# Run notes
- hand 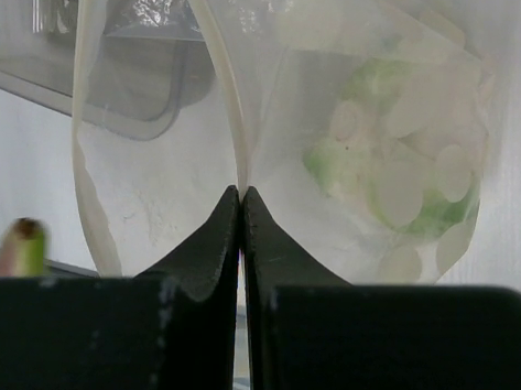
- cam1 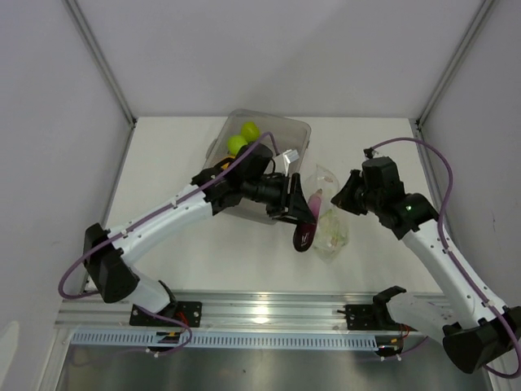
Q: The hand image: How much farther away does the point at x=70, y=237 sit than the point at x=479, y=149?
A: around 0.241 m
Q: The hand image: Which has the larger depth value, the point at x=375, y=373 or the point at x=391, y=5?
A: the point at x=391, y=5
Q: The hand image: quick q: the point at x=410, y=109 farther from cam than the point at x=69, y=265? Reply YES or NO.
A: NO
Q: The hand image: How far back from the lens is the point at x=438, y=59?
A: around 0.316 m
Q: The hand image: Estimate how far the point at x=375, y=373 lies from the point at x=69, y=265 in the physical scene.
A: around 0.610 m
